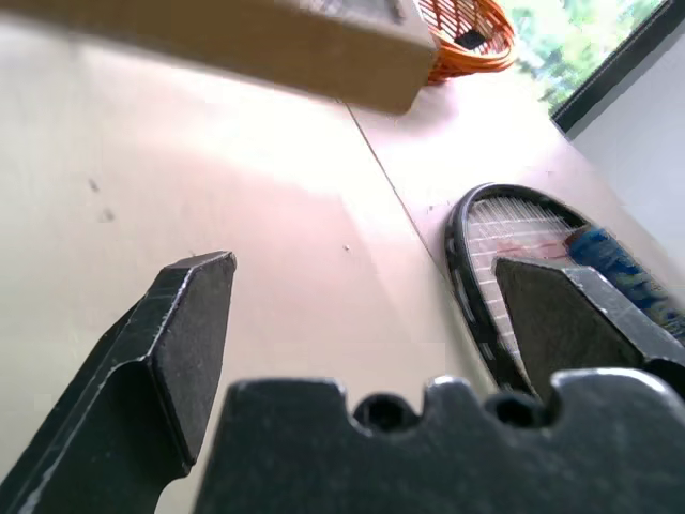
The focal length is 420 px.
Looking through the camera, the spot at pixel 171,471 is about sixty-nine millimetres away.
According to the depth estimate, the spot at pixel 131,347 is sixty millimetres from the camera.
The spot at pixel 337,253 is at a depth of two hundred seventy millimetres.
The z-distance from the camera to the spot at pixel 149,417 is sixty-three millimetres.
